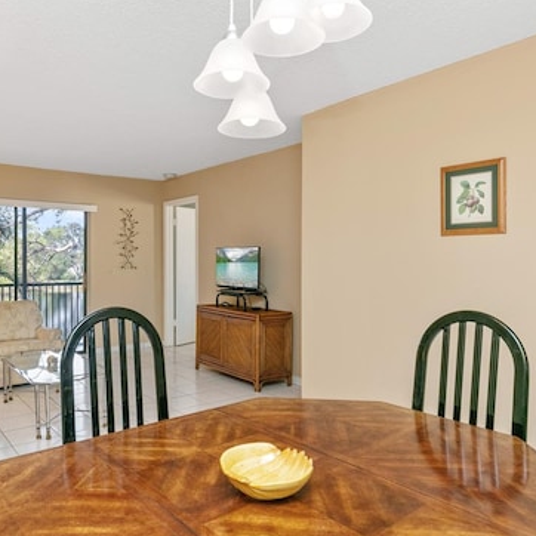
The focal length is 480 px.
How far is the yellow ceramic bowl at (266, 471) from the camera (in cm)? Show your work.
Edges: (220, 468), (313, 468)
Physical size ~ 22.7 cm
Size in the image = 313 - 220 = 93 px
Distance from the camera = focal length * physical size / size in the image = 480 * 22.7 / 93 = 117.2 cm
